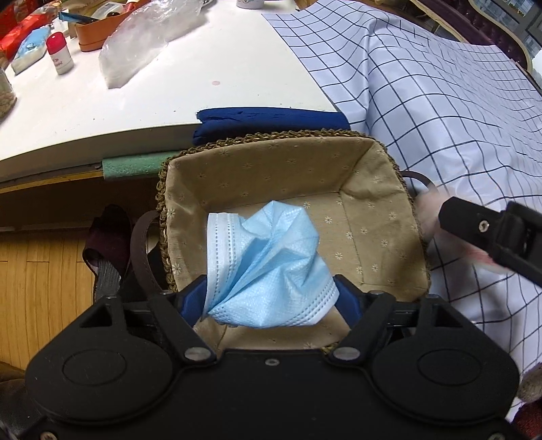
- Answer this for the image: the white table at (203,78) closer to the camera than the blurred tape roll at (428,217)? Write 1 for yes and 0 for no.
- 0
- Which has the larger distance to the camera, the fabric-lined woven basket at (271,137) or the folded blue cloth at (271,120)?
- The folded blue cloth.
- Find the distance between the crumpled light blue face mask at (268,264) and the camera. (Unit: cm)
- Approximately 12.4 centimeters.
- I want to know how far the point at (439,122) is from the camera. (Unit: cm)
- Approximately 23.4 centimeters.
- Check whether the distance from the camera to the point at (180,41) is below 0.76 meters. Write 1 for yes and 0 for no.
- 1
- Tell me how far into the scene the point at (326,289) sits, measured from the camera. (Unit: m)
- Approximately 0.123 meters.
